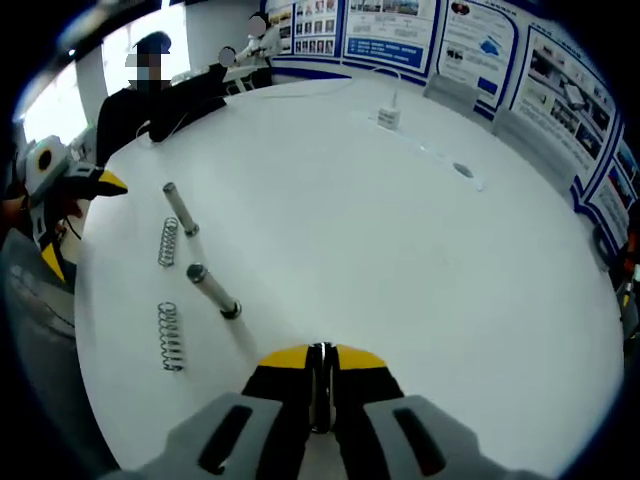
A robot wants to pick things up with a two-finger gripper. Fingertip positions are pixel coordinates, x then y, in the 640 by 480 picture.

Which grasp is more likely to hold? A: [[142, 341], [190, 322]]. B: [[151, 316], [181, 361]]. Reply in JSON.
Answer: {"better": "A", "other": "slips"}

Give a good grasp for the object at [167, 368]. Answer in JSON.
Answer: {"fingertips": [[145, 347], [187, 326]]}

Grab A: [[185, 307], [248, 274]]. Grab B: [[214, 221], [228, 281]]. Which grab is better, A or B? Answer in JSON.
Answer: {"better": "A", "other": "finger_hits_object"}

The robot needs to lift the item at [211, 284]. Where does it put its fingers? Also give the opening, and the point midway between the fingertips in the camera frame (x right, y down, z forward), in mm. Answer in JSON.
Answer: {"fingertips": [[189, 309], [246, 282]], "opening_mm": 43, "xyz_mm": [-66, 31, 116]}

